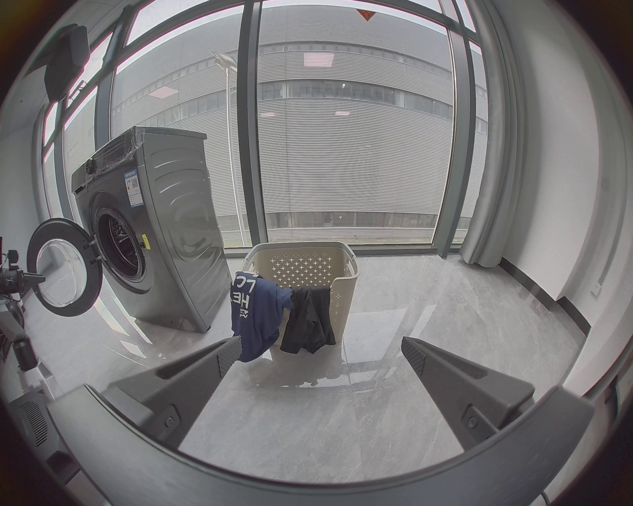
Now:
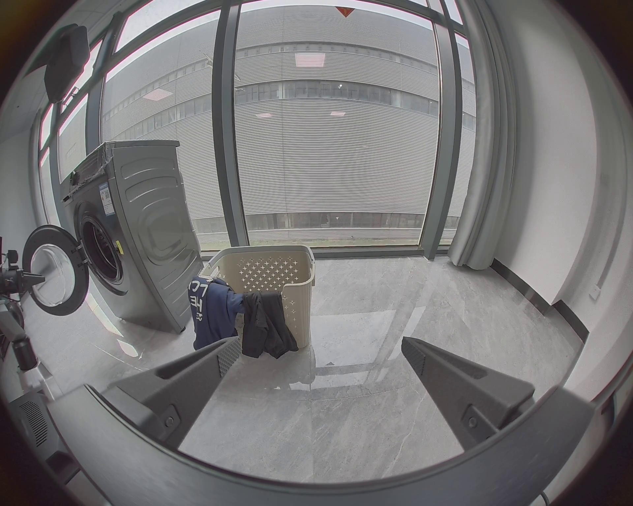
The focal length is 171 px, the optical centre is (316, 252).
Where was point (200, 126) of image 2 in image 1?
[221, 121]
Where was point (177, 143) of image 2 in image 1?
[204, 136]
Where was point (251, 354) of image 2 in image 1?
[290, 350]
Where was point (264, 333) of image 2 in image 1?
[311, 327]
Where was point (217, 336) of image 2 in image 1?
[259, 332]
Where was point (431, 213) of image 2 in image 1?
[445, 213]
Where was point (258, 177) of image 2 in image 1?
[280, 174]
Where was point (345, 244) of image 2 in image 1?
[362, 243]
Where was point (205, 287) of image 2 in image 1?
[252, 282]
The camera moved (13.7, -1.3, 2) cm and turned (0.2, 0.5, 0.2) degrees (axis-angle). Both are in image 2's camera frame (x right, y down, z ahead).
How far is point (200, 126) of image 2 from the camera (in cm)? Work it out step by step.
Same point in image 1: (221, 121)
Lens distortion: too large to triangulate
Depth by eye ≈ 83.9 cm
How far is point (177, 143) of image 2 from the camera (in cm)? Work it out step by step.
Same point in image 1: (204, 136)
Lens distortion: too large to triangulate
Depth by eye ≈ 58.4 cm
